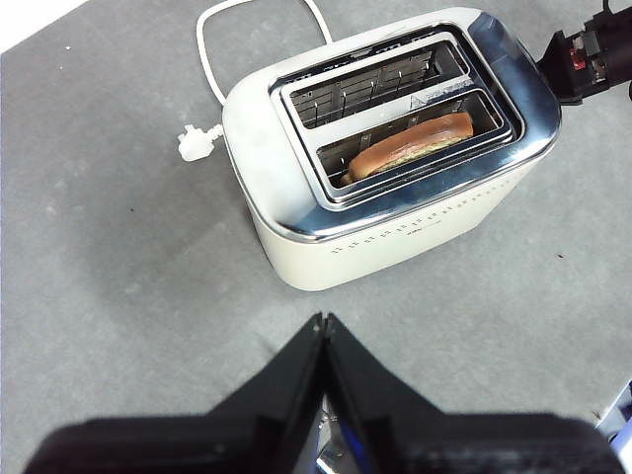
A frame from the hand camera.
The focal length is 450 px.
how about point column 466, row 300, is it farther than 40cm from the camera Yes
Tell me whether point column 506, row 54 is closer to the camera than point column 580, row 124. Yes
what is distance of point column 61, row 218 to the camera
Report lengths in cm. Somewhere near 50.3cm.
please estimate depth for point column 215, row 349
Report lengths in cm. Close to 45.8cm.
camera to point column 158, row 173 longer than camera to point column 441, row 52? Yes
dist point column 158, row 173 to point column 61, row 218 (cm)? About 11.5cm.
